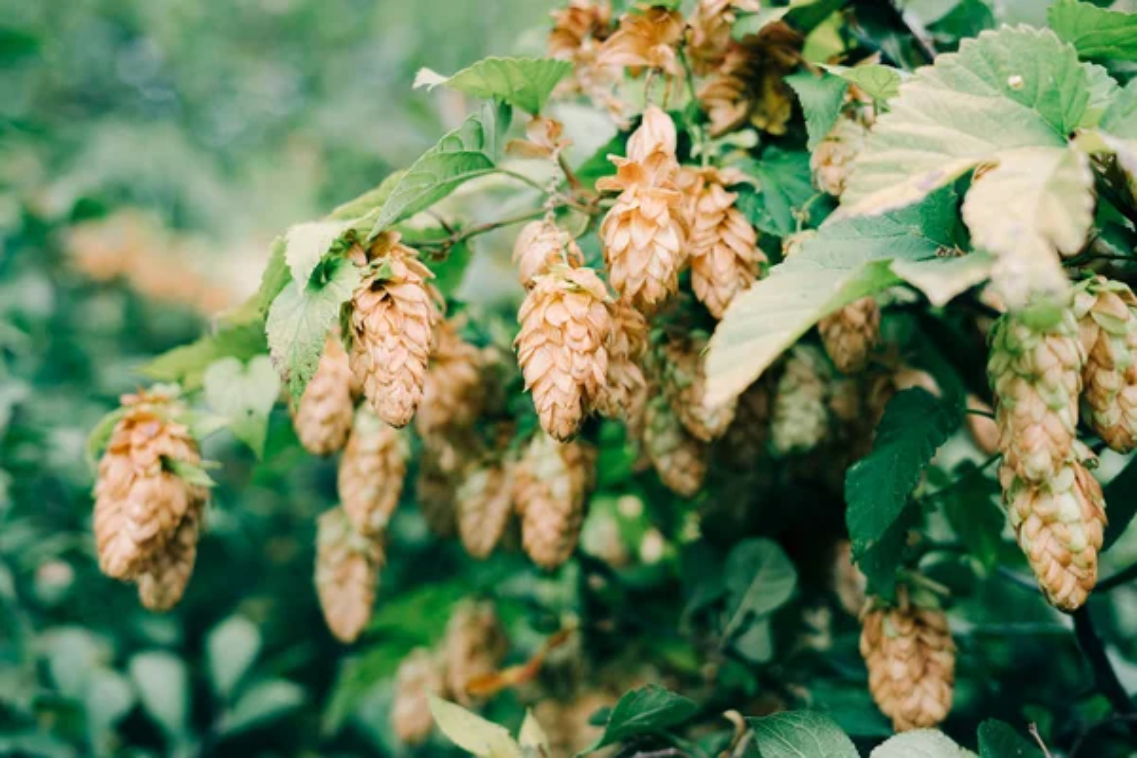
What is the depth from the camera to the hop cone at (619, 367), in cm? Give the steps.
Opposite edges: (633, 308), (616, 418)
Real size across the view ≈ 2.6 cm
Apparent size = √((633 − 616)² + (418 − 308)²) = 111 px
Focal length ≈ 2080 px
Depth = focal length × real size ÷ apparent size = 2080 × 2.6 ÷ 111 = 48.7 cm
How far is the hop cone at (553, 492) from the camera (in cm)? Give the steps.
Opposite edges: (575, 439), (550, 569)
Real size across the view ≈ 3.4 cm
Apparent size = √((575 − 550)² + (569 − 439)²) = 132 px
Depth = focal length × real size ÷ apparent size = 2080 × 3.4 ÷ 132 = 53.6 cm
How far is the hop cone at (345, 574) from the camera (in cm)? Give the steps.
Opposite edges: (343, 510), (335, 637)
Real size across the view ≈ 3.6 cm
Apparent size = √((343 − 335)² + (637 − 510)²) = 127 px
Depth = focal length × real size ÷ apparent size = 2080 × 3.6 ÷ 127 = 59.0 cm
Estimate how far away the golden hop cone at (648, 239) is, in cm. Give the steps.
Opposite edges: (628, 157), (644, 309)
Real size across the view ≈ 3.4 cm
Apparent size = √((644 − 628)² + (309 − 157)²) = 153 px
Depth = focal length × real size ÷ apparent size = 2080 × 3.4 ÷ 153 = 46.2 cm
